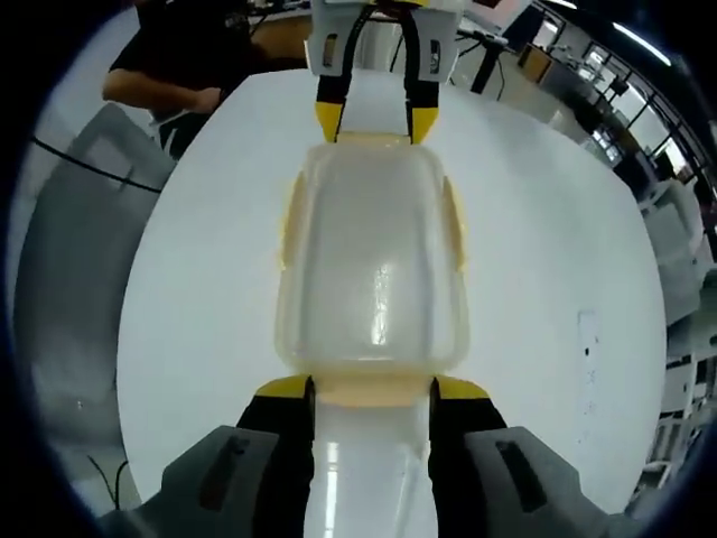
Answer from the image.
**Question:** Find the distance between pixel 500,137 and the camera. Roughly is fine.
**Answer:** 0.30 m.

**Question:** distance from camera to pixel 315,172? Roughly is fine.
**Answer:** 0.20 m.

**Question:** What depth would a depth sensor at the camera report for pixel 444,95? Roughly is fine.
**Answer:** 0.33 m.

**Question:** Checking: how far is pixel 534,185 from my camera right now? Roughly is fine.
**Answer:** 0.27 m.

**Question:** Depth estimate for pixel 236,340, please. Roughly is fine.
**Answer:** 0.18 m.

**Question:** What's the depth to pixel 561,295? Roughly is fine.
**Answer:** 0.22 m.

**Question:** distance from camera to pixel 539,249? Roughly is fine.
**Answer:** 0.23 m.

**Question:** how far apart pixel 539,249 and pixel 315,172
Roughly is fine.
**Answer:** 0.27 m.

